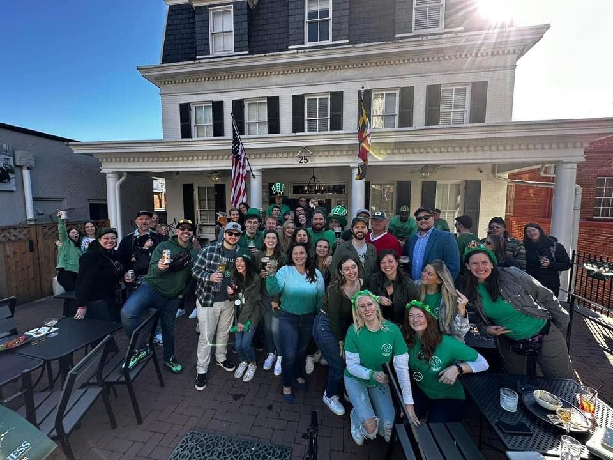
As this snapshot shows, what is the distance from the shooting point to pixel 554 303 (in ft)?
8.50

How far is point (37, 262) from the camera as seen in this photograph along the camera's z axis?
6391 millimetres

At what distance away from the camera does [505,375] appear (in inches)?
95.0

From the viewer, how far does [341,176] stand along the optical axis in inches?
399

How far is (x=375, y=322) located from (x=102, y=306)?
3.56 m

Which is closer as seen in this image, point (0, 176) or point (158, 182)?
point (0, 176)

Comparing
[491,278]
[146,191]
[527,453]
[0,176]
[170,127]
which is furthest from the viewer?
[146,191]

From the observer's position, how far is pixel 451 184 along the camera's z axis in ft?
31.6

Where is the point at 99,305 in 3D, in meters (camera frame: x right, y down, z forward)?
(-2.78, 1.02, 3.47)

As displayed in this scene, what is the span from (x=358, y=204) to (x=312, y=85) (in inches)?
202

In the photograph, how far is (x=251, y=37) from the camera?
10.0m

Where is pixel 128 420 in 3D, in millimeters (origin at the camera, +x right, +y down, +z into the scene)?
(-1947, 2072, 2816)

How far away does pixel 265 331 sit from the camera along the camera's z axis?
3670mm

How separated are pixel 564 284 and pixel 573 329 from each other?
2062 mm

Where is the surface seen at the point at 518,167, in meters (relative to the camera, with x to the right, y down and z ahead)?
(6.62, -1.95, 8.08)

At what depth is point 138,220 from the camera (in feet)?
14.8

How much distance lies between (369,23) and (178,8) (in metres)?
7.83

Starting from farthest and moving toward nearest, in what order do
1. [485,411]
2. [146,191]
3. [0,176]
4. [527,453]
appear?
[146,191] → [0,176] → [485,411] → [527,453]

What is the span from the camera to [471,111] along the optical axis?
28.4 ft

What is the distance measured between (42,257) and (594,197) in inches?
856

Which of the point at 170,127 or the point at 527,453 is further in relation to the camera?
the point at 170,127

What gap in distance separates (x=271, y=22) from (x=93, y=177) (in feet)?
31.7

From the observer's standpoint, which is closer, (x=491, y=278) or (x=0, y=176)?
(x=491, y=278)
